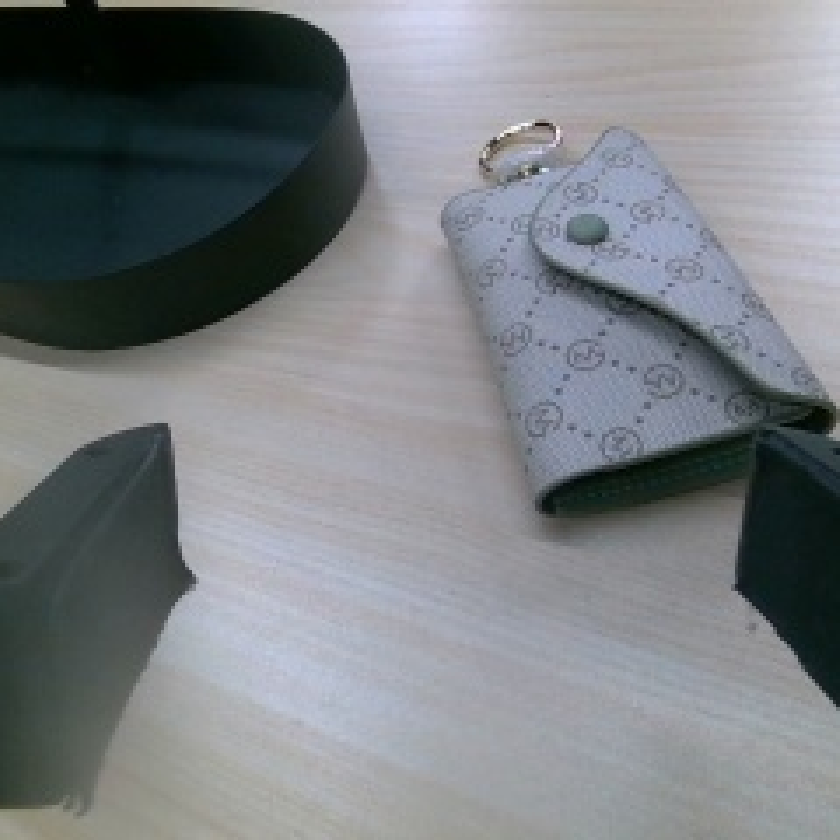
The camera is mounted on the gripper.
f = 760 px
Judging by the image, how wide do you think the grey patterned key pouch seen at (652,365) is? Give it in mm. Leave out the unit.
60
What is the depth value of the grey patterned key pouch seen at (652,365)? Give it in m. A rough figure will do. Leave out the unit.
0.17
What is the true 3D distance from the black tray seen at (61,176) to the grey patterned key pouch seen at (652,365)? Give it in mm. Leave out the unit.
249
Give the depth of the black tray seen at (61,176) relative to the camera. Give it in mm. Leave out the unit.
304
